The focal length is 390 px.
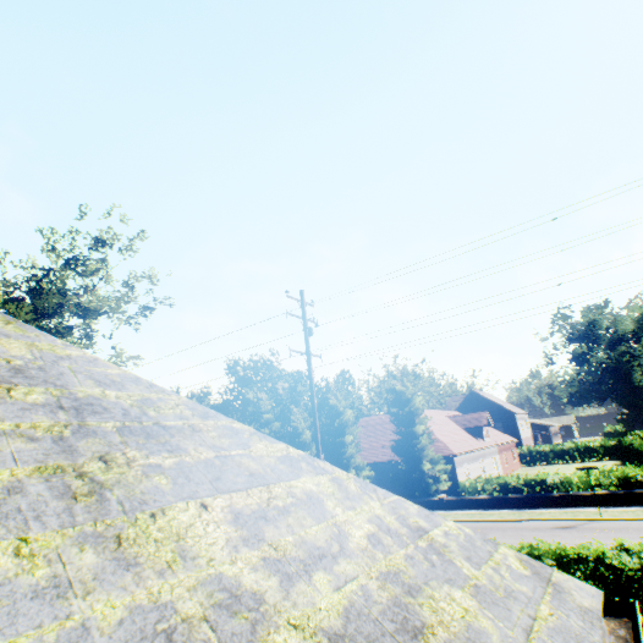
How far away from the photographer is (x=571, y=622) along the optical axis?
2.34 m

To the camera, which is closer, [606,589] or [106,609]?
[106,609]

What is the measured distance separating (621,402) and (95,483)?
95.2 m

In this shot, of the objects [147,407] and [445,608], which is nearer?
[445,608]

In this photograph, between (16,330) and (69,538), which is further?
(16,330)

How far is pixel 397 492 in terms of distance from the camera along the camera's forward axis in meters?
32.8

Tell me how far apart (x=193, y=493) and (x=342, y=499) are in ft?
3.37

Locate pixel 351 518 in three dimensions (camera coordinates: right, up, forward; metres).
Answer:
(0.18, -1.20, 2.36)

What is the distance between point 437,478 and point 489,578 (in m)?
28.7

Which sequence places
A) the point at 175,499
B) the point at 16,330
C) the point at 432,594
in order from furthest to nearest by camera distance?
the point at 16,330 > the point at 432,594 > the point at 175,499

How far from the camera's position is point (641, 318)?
7076 cm

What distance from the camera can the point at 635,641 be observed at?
8.45 ft

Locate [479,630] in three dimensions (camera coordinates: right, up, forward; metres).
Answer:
(0.78, -1.53, 1.91)

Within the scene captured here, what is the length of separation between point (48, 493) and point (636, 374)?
93.9 meters

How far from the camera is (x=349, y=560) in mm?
1976

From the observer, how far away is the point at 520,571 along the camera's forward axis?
2677mm

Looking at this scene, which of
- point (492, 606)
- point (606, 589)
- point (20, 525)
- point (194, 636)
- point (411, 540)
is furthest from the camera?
point (606, 589)

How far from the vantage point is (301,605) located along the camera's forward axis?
5.16ft

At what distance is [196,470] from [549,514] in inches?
998

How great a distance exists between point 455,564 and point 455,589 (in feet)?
0.88

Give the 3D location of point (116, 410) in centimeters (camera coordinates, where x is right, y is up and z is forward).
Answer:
(-123, -54, 236)

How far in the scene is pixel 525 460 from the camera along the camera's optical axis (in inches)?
2033

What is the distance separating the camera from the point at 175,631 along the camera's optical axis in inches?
49.3
